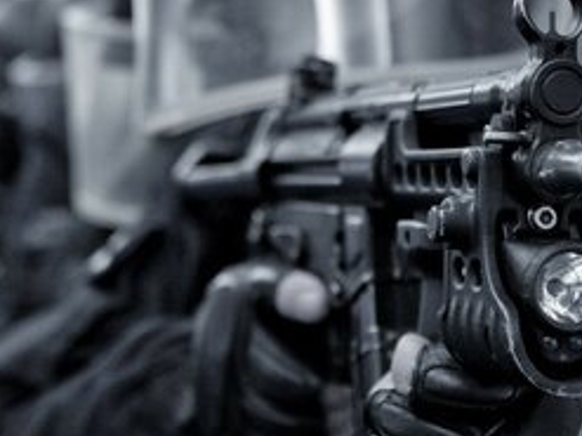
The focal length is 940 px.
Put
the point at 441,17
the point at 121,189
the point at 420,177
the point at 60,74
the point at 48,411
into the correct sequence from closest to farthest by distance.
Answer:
the point at 420,177 < the point at 441,17 < the point at 48,411 < the point at 121,189 < the point at 60,74

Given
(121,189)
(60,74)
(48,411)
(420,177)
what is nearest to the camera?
(420,177)

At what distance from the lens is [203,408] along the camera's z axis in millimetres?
776

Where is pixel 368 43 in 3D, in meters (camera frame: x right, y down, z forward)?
(0.07, -0.16, 0.88)

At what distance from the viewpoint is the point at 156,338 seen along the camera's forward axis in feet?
3.24

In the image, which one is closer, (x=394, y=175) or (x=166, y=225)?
(x=394, y=175)

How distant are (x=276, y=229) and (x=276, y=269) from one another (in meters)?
0.05

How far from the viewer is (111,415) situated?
0.96 m

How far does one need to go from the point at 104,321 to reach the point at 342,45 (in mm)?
511

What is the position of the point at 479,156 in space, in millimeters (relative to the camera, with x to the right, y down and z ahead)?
(89, -29, 451)

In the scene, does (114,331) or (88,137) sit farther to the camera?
(88,137)

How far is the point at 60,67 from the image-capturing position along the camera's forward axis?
6.47 feet

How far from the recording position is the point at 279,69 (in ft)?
2.97

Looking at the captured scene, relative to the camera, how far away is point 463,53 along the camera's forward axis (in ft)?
2.88

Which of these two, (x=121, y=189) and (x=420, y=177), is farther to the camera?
(x=121, y=189)

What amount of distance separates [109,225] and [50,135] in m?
0.37

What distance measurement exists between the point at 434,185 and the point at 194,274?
560mm

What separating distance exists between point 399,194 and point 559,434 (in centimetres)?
17

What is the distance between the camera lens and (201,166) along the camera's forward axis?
3.09 feet

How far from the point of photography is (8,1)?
2.46 m

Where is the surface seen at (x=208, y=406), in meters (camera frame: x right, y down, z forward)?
(-0.07, 0.15, 0.77)

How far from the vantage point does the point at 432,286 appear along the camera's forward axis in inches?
22.7

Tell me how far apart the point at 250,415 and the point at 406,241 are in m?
0.23
